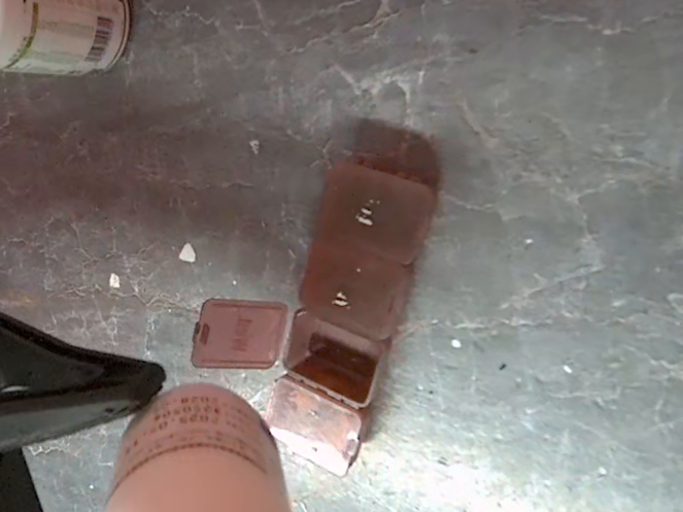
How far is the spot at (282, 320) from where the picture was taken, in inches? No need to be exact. 11
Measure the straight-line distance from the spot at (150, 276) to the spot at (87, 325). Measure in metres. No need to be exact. 0.05
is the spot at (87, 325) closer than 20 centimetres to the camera No.
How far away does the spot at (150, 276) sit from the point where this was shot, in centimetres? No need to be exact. 33
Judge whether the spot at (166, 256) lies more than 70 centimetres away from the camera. No.
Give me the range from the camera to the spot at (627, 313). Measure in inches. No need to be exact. 10
